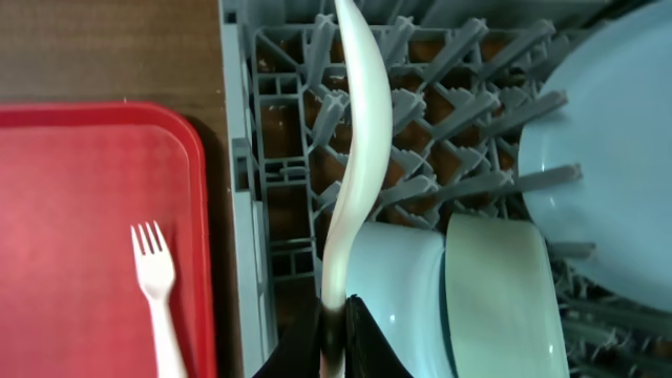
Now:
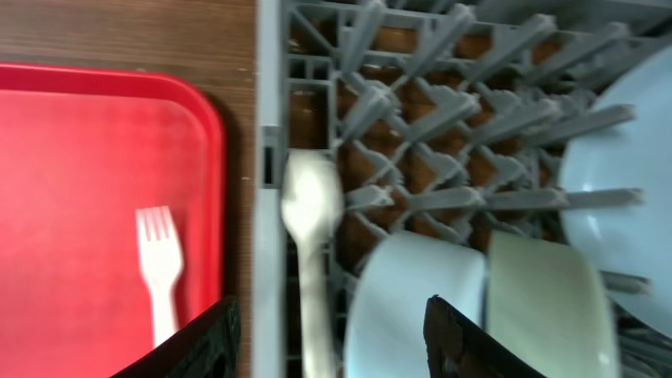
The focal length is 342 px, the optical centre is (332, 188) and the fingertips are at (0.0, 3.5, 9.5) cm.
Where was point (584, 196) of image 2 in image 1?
[535, 176]
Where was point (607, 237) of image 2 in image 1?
[564, 212]
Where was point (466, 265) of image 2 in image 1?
[422, 245]
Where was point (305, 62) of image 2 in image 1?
[275, 79]
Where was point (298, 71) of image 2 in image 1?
[270, 88]
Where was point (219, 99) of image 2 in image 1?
[201, 120]
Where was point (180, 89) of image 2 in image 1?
[162, 115]
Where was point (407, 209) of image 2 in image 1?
[380, 204]
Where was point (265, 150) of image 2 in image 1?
[237, 160]
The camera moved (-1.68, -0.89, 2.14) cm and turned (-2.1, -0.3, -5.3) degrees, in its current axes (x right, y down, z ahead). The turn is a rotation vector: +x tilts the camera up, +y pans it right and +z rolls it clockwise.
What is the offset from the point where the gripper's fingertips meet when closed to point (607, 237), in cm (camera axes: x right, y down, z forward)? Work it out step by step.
Match in image 1: (564, 212)
Lens distortion: small
With the camera's turn undone = (564, 212) rotated by (2.1, 0.3, 5.3) degrees = (563, 221)
Shift in x = 563 - 607 = -44 px
Pixels from centre = 563 - 332 = 231 px
Depth = (focal length * move right - pixels from centre * move ahead) / shift = (342 * (-1.68) - 231 * 2.14) / (-44) = (-574.56 - 494.34) / (-44) = -1068.9 / (-44) = 24.3 cm
Right of the camera ~ 19.8 cm
Down from the camera ~ 3.6 cm
From the fingertips = (right, down, depth) - fingertips = (19.8, 3.6, 24.3) - (0.0, 3.5, 9.5) = (19.8, 0.1, 14.8) cm
Is that point where the fingertips would close? no
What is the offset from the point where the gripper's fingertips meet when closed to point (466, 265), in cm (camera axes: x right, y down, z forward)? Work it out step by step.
Match in image 1: (422, 245)
Lens distortion: small
With the camera's turn undone = (422, 245) rotated by (2.1, 0.3, 5.3) degrees = (418, 240)
Shift in x = 418 - 466 = -48 px
Pixels from centre = 418 - 332 = 86 px
Depth = (focal length * move right - pixels from centre * move ahead) / shift = (342 * (-1.68) - 86 * 2.14) / (-48) = (-574.56 - 184.04) / (-48) = -758.6 / (-48) = 15.8 cm
Right of the camera = (x - centre x) * depth / focal length = (466 - 332) * 15.8 / 342 = 6.2 cm
Down from the camera = (y - centre y) * depth / focal length = (265 - 188) * 15.8 / 342 = 3.6 cm
From the fingertips = (right, down, depth) - fingertips = (6.2, 3.6, 15.8) - (0.0, 3.5, 9.5) = (6.2, 0.1, 6.3) cm
Is that point where the fingertips would close? no
